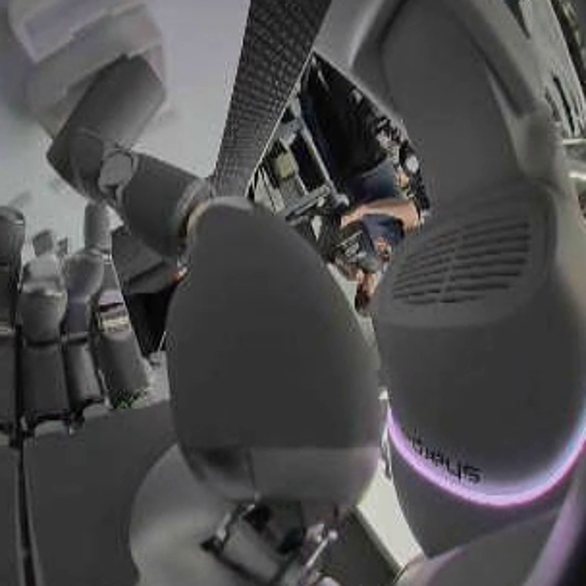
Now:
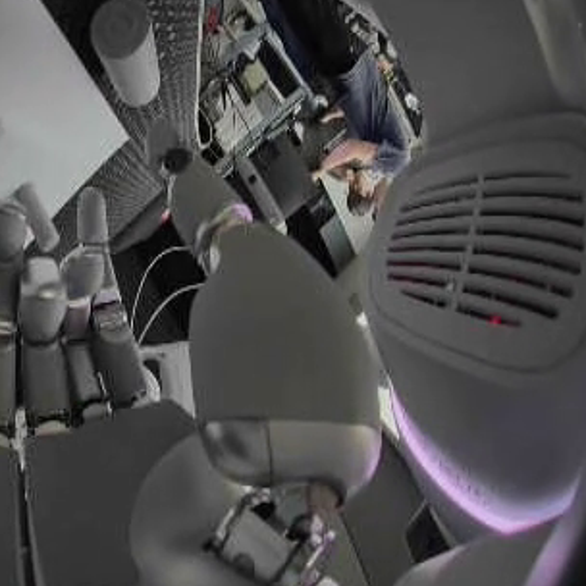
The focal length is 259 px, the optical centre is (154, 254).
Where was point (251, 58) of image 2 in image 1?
[285, 148]
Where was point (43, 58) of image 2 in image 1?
[219, 85]
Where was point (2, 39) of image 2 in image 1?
[214, 60]
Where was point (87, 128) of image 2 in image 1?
[203, 149]
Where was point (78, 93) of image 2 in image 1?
[215, 120]
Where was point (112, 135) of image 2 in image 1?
[207, 165]
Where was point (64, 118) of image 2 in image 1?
[200, 133]
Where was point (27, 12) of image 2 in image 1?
[231, 54]
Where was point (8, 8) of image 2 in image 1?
[227, 45]
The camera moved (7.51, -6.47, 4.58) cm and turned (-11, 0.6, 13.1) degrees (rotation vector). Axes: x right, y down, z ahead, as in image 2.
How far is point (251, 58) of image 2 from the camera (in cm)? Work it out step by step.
Match in image 1: (285, 148)
Lens distortion: too large to triangulate
Estimated depth ≈ 122.6 cm
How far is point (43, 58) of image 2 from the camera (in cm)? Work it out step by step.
Match in image 1: (219, 85)
Lens distortion: too large to triangulate
Estimated depth ≈ 10.9 cm
